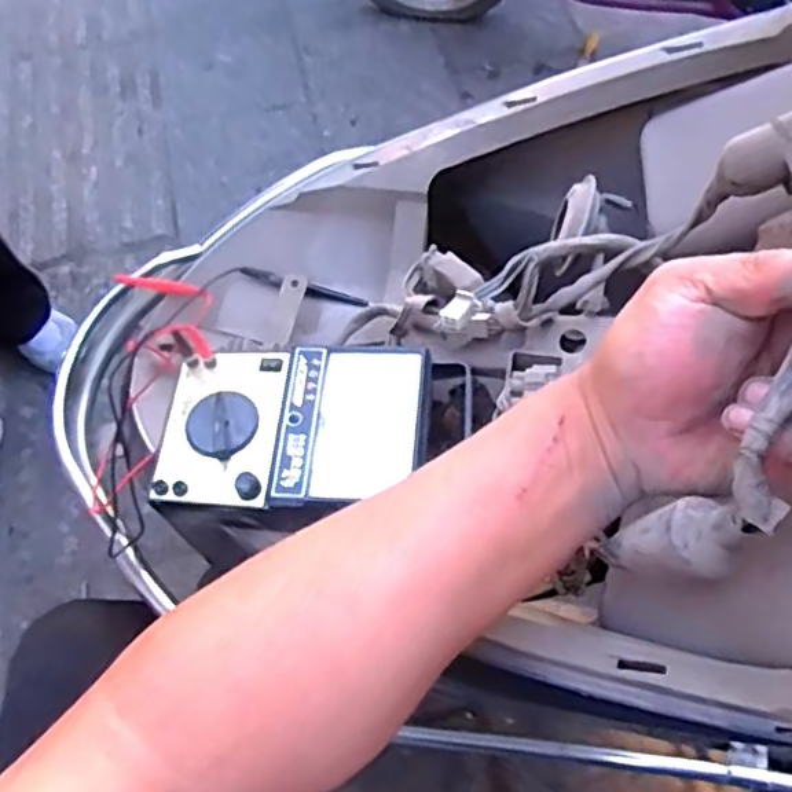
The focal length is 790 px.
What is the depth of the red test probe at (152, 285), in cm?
66.9
